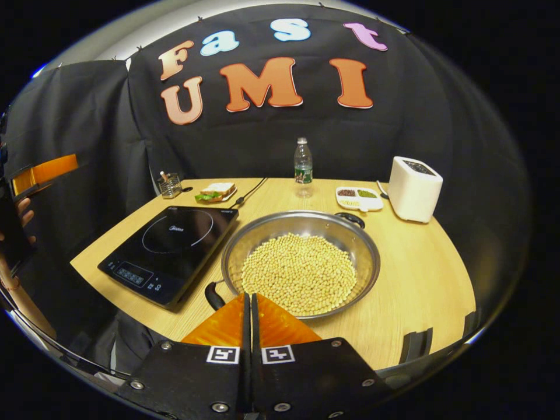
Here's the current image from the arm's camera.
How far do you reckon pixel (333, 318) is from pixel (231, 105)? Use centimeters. ~96.3cm
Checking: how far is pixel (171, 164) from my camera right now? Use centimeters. ~97.2cm
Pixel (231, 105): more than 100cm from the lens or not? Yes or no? No
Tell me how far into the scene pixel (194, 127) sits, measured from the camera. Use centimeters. ~83.2cm
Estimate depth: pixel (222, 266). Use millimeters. ~285mm
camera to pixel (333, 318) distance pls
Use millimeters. ~250mm
